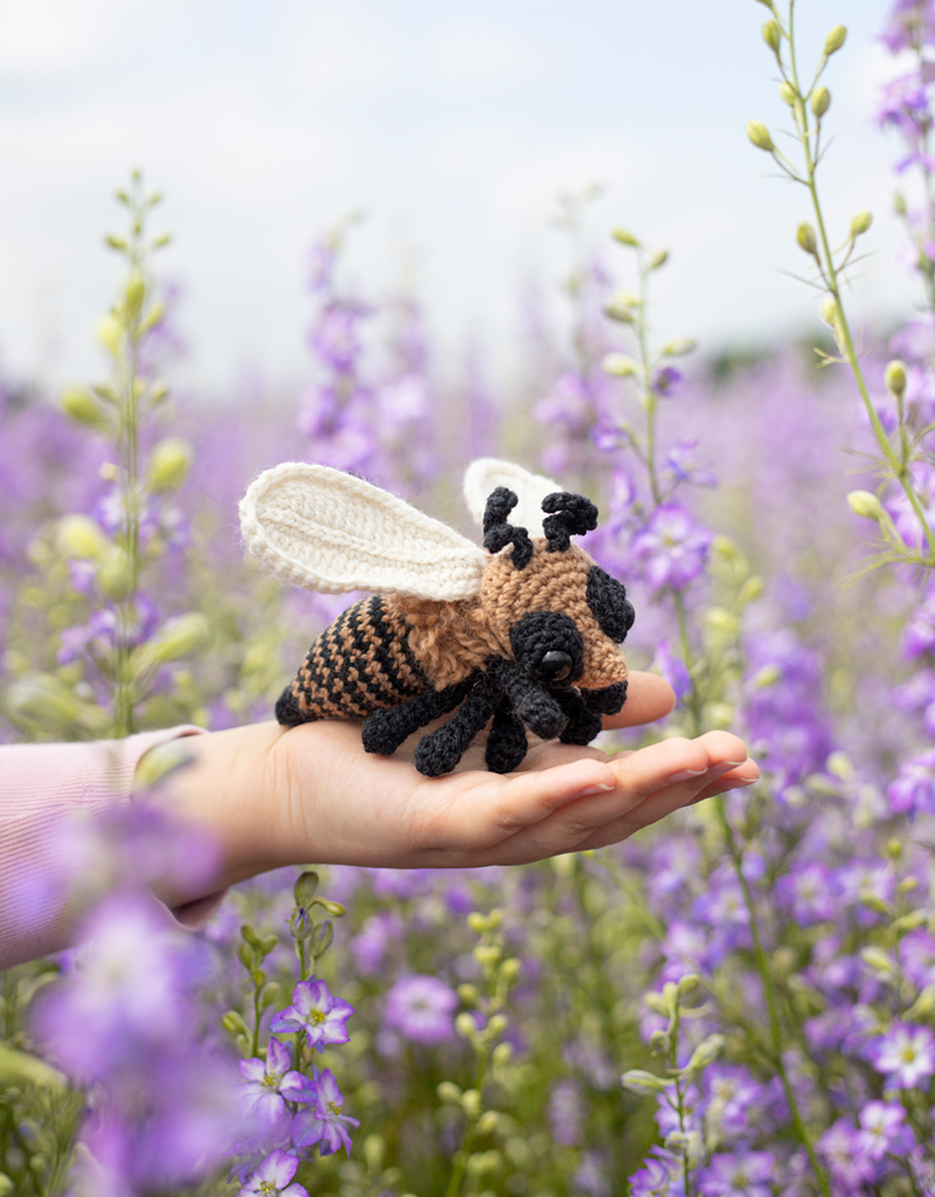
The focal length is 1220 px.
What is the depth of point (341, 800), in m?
0.395
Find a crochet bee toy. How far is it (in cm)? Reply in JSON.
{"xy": [445, 613], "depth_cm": 39.8}
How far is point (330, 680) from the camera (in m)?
0.410
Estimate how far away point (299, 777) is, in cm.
41.0
